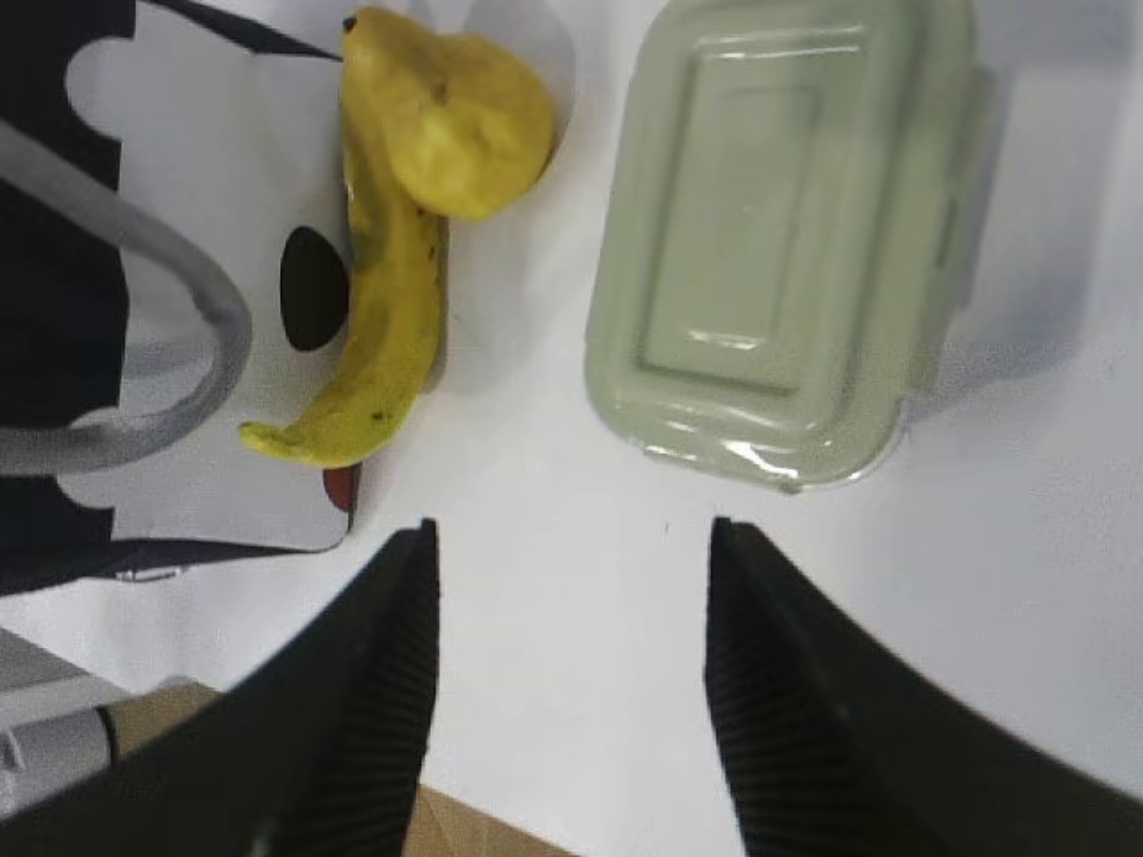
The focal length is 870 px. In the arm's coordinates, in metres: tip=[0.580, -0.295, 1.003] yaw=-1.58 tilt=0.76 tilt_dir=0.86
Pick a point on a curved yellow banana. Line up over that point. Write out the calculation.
Curved yellow banana: pixel (359, 411)
Going straight down, the gripper lands at: (908, 492)
Error right in the picture ≈ -0.201 m
Error up in the picture ≈ 0.027 m
Picture right, in the arm's axes = (cos(yaw), sin(yaw)) = (cos(-1.58), sin(-1.58)) = (-0.009, -1.000)
Picture up, in the arm's axes = (-sin(yaw), cos(yaw)) = (1.000, -0.009)
Move = error right × picture right + error up × picture up = -0.201 × (-0.009, -1.000) + 0.027 × (1.000, -0.009) = (0.029, 0.201) m
Goal = tip + move = (0.580, -0.295) + (0.029, 0.201) = (0.609, -0.094) m
Distance to move = √(0.029² + 0.201²) = 0.203 m
Lined up already (within 0.02 m)? 0.203 ≥ 0.02, so no
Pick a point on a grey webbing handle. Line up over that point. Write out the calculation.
Grey webbing handle: pixel (33, 168)
Going straight down, the gripper lands at: (908, 492)
Error right in the picture ≈ -0.241 m
Error up in the picture ≈ 0.107 m
Picture right, in the arm's axes = (cos(yaw), sin(yaw)) = (cos(-1.58), sin(-1.58)) = (-0.009, -1.000)
Picture up, in the arm's axes = (-sin(yaw), cos(yaw)) = (1.000, -0.009)
Move = error right × picture right + error up × picture up = -0.241 × (-0.009, -1.000) + 0.107 × (1.000, -0.009) = (0.109, 0.240) m
Goal = tip + move = (0.580, -0.295) + (0.109, 0.240) = (0.689, -0.055) m
Distance to move = √(0.109² + 0.240²) = 0.264 m
Lined up already (within 0.02 m)? 0.264 ≥ 0.02, so no
